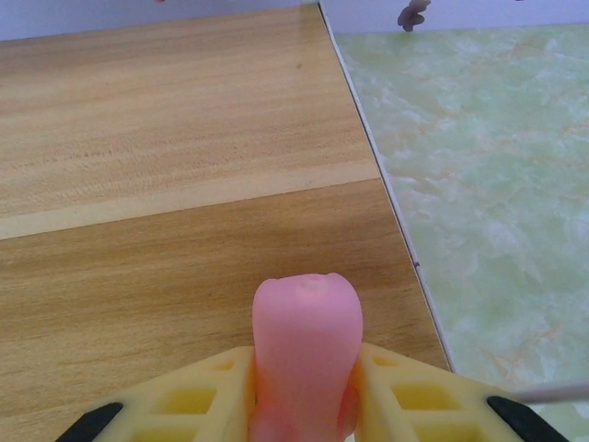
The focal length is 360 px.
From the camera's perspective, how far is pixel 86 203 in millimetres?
137

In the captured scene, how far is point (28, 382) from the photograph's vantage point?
10.8cm

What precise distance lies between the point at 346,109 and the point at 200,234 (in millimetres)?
84

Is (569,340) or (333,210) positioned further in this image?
(569,340)

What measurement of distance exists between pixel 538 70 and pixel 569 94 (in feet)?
0.14

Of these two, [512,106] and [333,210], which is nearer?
[333,210]

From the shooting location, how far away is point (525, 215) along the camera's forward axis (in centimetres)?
31.7

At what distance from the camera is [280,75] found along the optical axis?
0.555 ft

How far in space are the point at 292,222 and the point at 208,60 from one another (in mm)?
99

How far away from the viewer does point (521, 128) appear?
0.36 m

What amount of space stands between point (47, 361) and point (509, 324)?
0.963 ft

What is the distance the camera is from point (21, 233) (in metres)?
0.13

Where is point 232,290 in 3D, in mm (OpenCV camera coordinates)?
(-22, 23, 121)

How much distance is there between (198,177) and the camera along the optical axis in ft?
0.47

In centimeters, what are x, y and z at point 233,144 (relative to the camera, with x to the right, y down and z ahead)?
(-2.7, -3.2, 15.0)

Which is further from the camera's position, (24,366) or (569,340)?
(569,340)

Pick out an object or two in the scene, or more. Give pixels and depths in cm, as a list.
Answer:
- two-tier shelf [184, 138]: 15.2 cm
- pig-like plastic toy [306, 342]: 7.5 cm

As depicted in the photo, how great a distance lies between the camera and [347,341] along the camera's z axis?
0.08 meters
